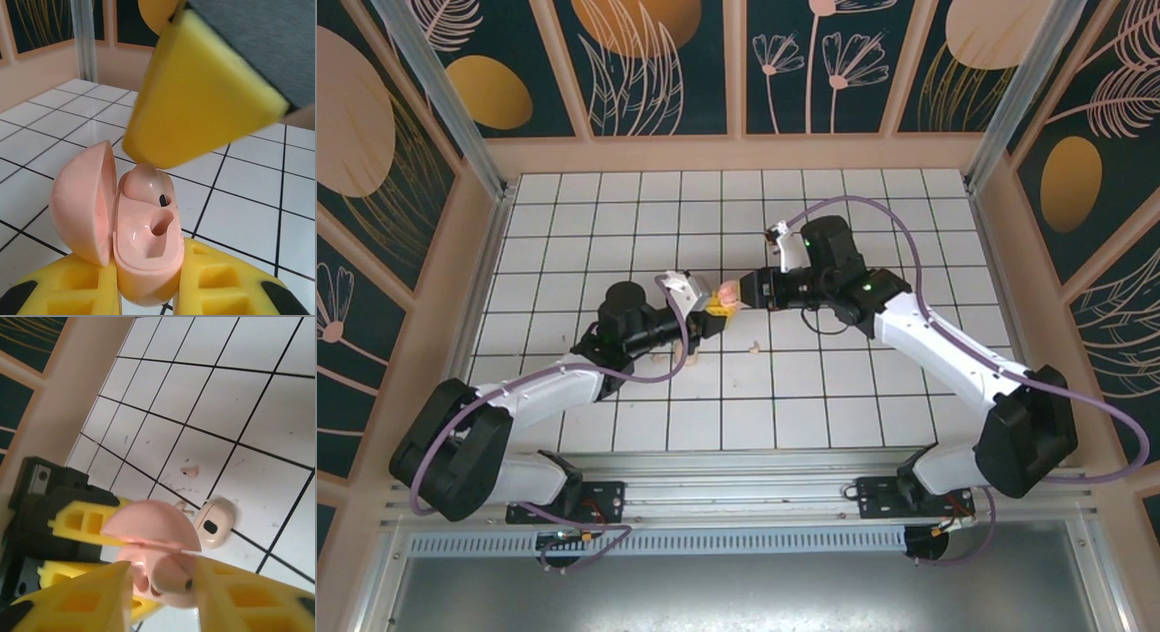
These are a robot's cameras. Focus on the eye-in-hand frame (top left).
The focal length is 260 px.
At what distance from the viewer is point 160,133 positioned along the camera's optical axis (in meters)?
0.074

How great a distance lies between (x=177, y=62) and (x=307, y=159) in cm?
51.3

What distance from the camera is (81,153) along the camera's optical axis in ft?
0.266

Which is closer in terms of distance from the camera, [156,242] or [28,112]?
[156,242]

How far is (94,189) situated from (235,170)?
16.48 inches

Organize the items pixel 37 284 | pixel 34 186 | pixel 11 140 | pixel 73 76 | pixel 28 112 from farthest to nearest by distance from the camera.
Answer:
pixel 73 76 → pixel 28 112 → pixel 11 140 → pixel 34 186 → pixel 37 284

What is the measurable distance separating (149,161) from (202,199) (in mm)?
324

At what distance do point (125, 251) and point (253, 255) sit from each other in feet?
0.968

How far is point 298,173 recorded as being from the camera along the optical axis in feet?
1.515

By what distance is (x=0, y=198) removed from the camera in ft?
1.190

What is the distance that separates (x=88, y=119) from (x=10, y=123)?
0.550 ft

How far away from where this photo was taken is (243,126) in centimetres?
6.5

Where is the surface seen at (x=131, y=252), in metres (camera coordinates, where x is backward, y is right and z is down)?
(-0.070, -0.007, 0.026)

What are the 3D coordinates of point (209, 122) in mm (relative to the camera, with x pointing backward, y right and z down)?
(-67, 13, -9)

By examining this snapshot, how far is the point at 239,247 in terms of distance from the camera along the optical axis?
32.8 cm

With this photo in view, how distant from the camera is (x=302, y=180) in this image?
44.5 centimetres

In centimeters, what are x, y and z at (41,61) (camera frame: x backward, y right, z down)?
(-64.6, -29.9, -24.7)

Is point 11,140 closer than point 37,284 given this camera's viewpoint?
No

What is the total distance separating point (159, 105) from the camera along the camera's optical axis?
0.226 ft

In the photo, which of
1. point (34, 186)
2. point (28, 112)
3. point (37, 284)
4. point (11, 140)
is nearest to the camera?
point (37, 284)

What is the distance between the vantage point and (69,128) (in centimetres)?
53.8

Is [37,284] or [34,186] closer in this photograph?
[37,284]

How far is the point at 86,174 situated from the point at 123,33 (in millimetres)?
740
